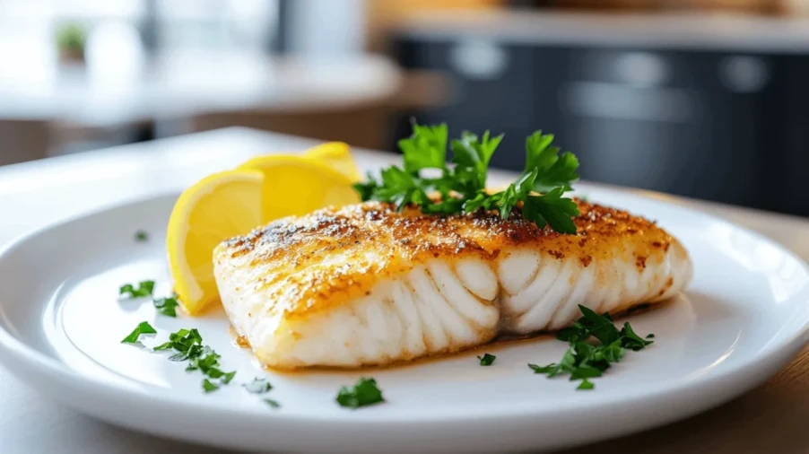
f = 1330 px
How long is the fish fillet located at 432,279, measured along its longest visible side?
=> approximately 135 millimeters
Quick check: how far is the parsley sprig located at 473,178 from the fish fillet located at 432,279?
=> approximately 64 millimeters
